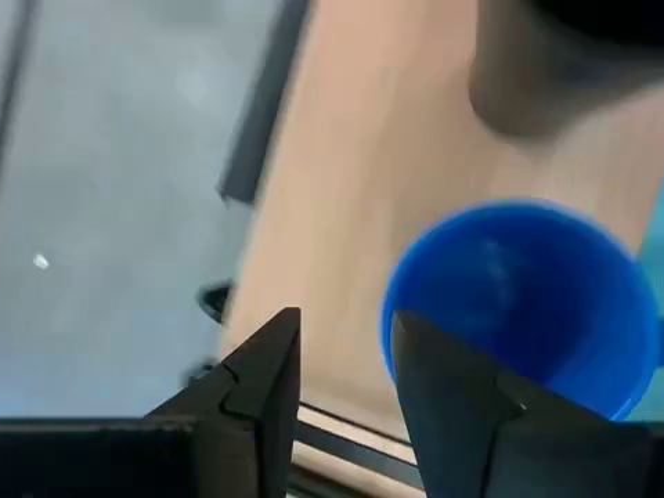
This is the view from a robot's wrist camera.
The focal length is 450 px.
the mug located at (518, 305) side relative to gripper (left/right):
right
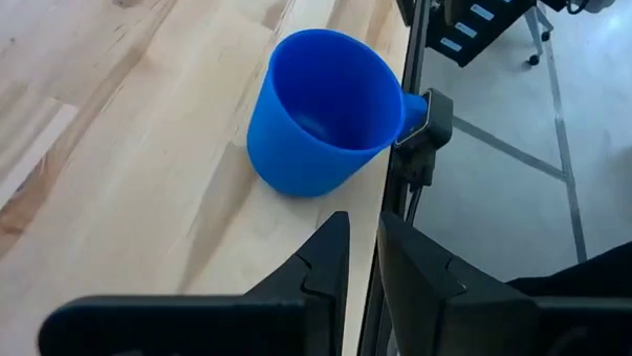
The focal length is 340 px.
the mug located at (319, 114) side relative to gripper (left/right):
left
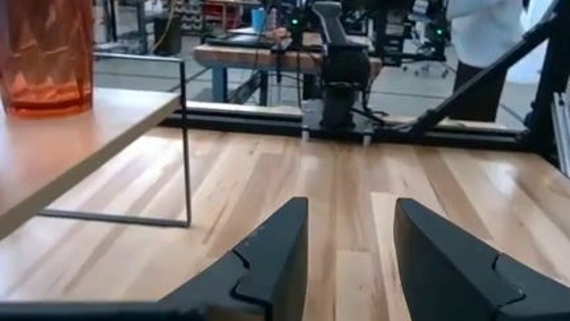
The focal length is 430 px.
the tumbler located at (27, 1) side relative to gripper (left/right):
left
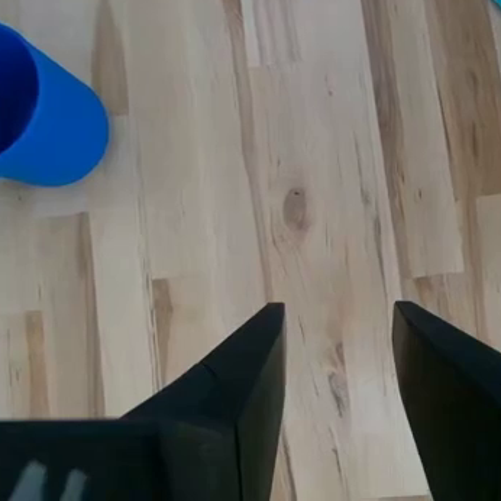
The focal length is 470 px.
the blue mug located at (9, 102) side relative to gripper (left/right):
left
